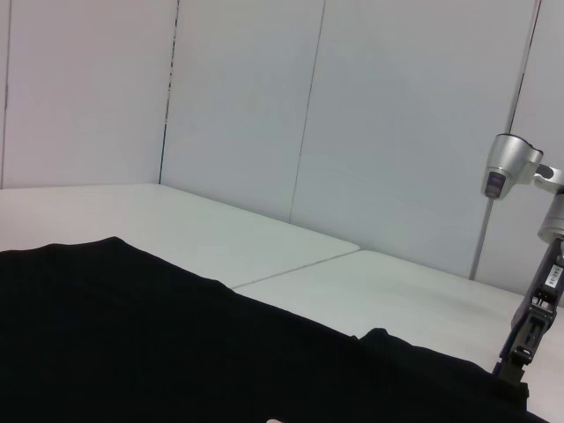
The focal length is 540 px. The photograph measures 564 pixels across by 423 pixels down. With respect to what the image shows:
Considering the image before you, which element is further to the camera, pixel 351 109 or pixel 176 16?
pixel 176 16

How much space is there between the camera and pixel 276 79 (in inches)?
43.54

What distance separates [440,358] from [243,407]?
0.809ft

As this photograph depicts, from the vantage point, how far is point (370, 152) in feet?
3.329

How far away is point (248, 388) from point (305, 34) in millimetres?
787

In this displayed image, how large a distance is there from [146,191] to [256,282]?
536 millimetres

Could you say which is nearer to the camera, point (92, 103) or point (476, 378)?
point (476, 378)

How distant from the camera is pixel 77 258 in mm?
704

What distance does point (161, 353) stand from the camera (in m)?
0.498

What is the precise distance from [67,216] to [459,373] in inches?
26.07

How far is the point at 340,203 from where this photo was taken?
105.9 centimetres

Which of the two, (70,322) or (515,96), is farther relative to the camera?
(515,96)

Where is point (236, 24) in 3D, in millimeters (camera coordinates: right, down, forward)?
(-83, -404, 1141)

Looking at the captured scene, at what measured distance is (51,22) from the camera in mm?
1004

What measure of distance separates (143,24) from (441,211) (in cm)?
73.0

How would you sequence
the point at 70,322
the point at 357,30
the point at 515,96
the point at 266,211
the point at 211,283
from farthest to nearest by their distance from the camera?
1. the point at 266,211
2. the point at 357,30
3. the point at 515,96
4. the point at 211,283
5. the point at 70,322

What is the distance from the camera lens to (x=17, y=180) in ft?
3.364

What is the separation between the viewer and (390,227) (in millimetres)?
1007

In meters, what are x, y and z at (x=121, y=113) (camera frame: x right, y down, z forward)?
(-0.335, -0.221, 1.170)

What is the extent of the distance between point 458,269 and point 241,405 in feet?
2.026

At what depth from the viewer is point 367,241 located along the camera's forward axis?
1.034 meters

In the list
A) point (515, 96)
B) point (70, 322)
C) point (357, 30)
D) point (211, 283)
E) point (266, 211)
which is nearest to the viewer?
point (70, 322)

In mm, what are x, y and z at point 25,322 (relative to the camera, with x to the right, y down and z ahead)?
(-239, 103, 518)
